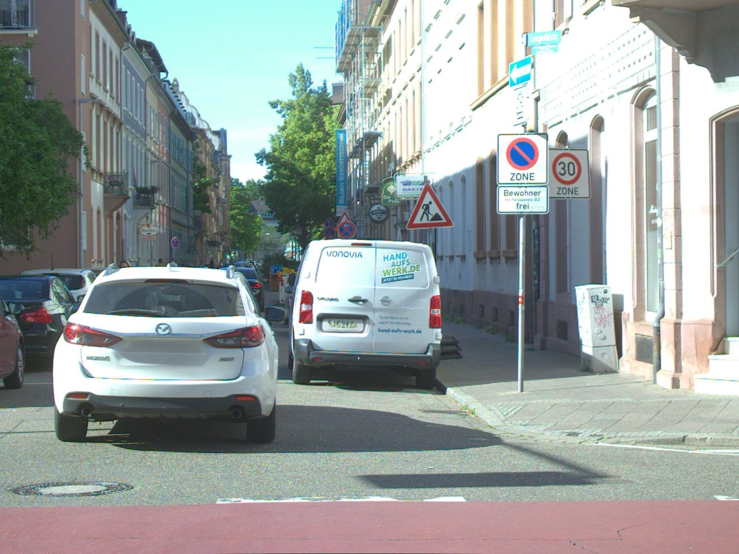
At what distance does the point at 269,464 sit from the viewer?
11632 mm

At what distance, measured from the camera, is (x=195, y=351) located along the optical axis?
39.5 ft

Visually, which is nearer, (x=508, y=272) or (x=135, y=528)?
(x=135, y=528)

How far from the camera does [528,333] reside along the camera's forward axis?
2986 centimetres

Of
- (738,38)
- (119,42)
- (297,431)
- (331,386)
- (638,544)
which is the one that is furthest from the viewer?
(119,42)

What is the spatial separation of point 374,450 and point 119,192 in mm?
53477

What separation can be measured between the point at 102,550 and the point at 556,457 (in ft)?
17.3

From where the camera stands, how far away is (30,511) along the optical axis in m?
9.36

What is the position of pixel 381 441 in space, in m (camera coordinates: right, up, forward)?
(0.11, -1.41, 13.66)

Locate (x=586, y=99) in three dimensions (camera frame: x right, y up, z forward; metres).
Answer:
(3.19, 2.59, 23.38)

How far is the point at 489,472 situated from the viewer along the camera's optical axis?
1128 cm

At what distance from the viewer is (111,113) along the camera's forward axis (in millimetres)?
62851

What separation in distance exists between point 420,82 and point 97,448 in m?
41.6

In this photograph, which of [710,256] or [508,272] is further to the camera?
[508,272]

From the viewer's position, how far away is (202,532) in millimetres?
8328

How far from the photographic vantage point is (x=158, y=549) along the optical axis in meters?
7.95

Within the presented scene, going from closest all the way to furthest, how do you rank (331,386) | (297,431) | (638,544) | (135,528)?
(638,544), (135,528), (297,431), (331,386)

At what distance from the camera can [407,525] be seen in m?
8.67

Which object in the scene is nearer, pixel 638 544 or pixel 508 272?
pixel 638 544

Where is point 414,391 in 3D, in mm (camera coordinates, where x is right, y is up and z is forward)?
(564, -1408, 19679)

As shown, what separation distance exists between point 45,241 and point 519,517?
39.7 m

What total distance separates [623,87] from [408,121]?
39.2m

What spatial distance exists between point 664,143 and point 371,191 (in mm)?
45624
